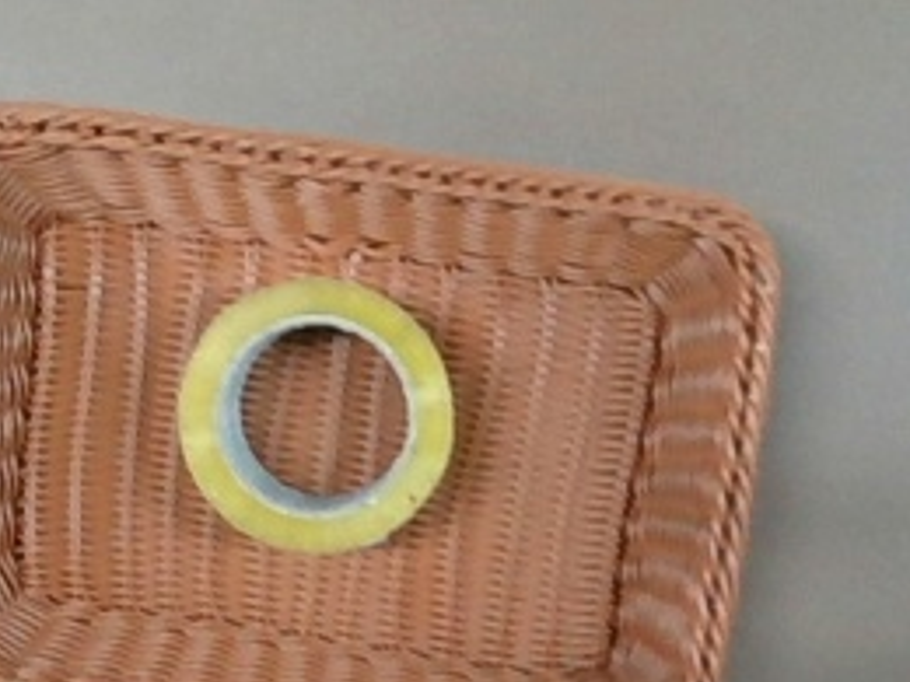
width across the yellowish tape roll at (x=278, y=515) - 11.6 cm
the brown basket at (x=537, y=631) distance from lens - 61.3 cm
distance camera to the yellowish tape roll at (x=278, y=515) - 58.2 cm
